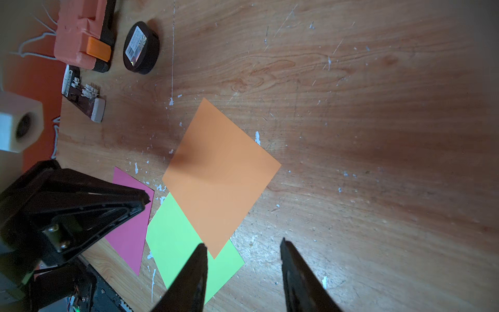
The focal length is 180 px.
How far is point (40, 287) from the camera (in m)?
0.368
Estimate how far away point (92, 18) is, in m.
0.377
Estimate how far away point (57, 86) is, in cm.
58.5
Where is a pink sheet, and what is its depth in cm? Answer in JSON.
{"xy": [125, 238], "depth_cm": 33.5}
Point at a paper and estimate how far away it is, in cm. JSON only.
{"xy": [221, 171], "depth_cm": 22.9}
